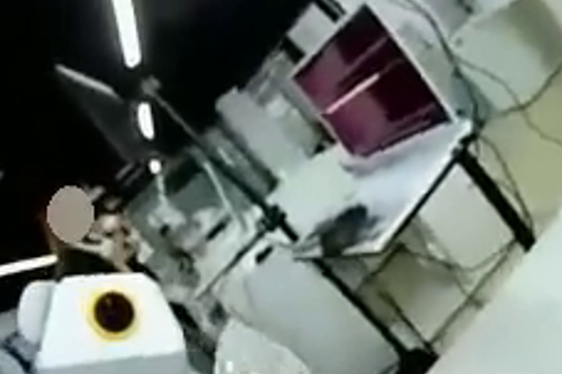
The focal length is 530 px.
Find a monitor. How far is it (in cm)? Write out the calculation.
Pixel: (362, 82)
Edges: (329, 39), (405, 140)
Size in pixels = √((405 − 329)² + (140 − 39)²) = 126 px
Actual size ≈ 20.9 cm
Depth = focal length × actual size / size in pixels = 530 × 20.9 / 126 = 87.9 cm
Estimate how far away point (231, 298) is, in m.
1.829
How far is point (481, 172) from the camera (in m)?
0.897
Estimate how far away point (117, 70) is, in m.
4.277
